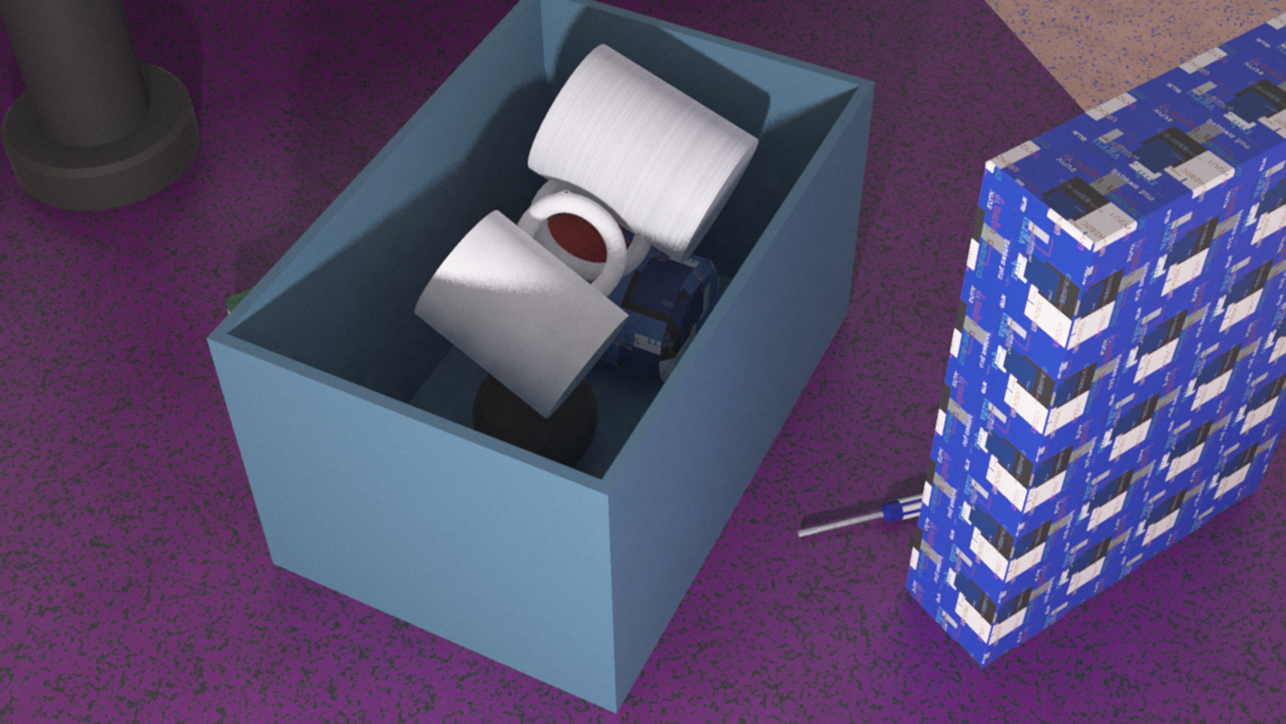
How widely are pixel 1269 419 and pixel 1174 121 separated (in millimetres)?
241

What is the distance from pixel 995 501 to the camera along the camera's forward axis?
2.395 feet

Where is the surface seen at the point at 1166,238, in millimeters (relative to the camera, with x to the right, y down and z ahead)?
(199, -47, 627)

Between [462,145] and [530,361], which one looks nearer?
[530,361]

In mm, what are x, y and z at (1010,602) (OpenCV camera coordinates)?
(173, 113, 772)

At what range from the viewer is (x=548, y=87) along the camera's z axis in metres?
0.95

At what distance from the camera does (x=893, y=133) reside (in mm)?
1085

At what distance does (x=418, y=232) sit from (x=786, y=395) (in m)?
0.22

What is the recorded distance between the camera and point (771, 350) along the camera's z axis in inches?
32.88

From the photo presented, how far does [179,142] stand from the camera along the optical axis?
3.425 feet

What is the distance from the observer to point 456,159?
880 mm

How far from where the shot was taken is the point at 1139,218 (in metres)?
0.61

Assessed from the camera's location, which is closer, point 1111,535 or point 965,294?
point 965,294

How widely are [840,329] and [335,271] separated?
12.29 inches

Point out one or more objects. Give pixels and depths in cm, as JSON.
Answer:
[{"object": "box", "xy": [1111, 346], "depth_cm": 66.0}]

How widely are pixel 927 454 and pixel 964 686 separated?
5.75 inches

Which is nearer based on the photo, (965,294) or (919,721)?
(965,294)

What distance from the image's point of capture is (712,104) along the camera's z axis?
90.2cm
